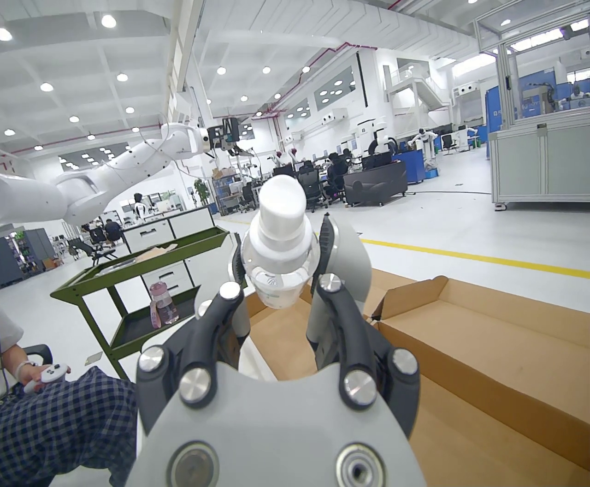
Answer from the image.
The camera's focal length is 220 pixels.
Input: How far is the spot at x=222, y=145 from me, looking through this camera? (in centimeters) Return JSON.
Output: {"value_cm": 64.3}
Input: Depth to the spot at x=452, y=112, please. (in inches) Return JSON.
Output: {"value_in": 275.8}
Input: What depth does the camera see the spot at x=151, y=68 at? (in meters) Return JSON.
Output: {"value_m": 4.512}
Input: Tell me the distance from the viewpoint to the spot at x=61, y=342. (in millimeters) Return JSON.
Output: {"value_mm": 1954}
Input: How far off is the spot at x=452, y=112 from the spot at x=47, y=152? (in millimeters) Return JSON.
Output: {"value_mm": 12439}
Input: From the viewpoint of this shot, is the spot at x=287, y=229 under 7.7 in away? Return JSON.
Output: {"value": true}
